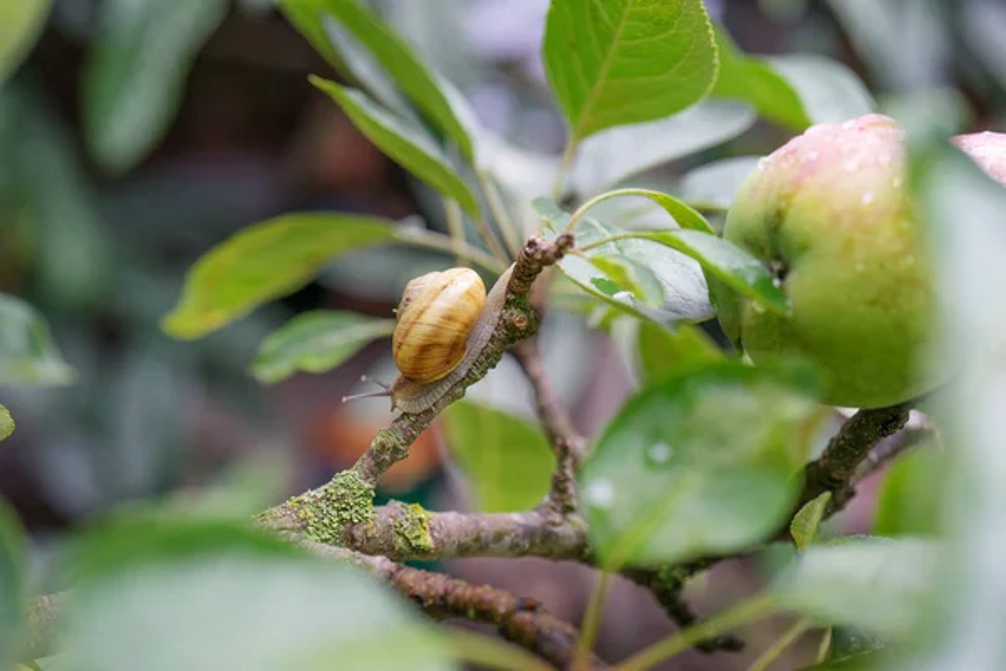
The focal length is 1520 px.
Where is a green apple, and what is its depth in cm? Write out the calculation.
Position in the image: (837, 262)
Endpoints: (814, 128), (864, 406)
Span in pixels = sqrt((864 - 814)**2 + (406 - 128)**2) = 282 px
True span ~ 5.2 cm
Distance = focal length * true span / span in pixels = 1520 * 5.2 / 282 = 28.0 cm
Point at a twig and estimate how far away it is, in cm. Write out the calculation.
Position in the image: (443, 532)
Endpoints: (259, 519), (584, 542)
Span in pixels = sqrt((584 - 259)**2 + (542 - 519)**2) = 326 px
True span ~ 7.3 cm
Distance = focal length * true span / span in pixels = 1520 * 7.3 / 326 = 34.0 cm
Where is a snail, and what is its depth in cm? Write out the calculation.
Position in the image: (440, 334)
Endpoints: (393, 408), (512, 265)
Span in pixels = sqrt((512 - 393)**2 + (408 - 265)**2) = 186 px
True span ~ 4.1 cm
Distance = focal length * true span / span in pixels = 1520 * 4.1 / 186 = 33.5 cm
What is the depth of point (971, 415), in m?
0.216
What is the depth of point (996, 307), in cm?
22.0
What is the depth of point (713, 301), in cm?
31.5
